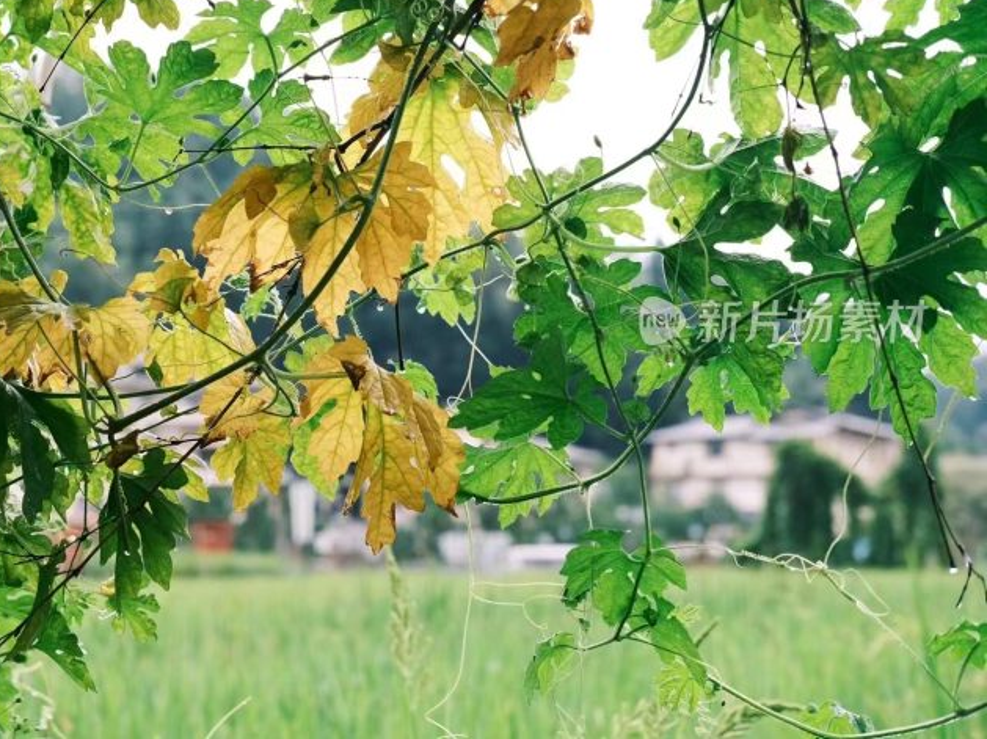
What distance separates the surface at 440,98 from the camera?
97.2 cm

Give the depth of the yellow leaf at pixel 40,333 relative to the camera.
96.4 cm

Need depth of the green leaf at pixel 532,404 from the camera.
100.8 cm

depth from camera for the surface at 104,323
92.7 cm

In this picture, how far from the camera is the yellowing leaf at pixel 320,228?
89.6 cm

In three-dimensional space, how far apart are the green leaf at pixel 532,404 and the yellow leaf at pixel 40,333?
27.1 cm

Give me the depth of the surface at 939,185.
97.1 cm

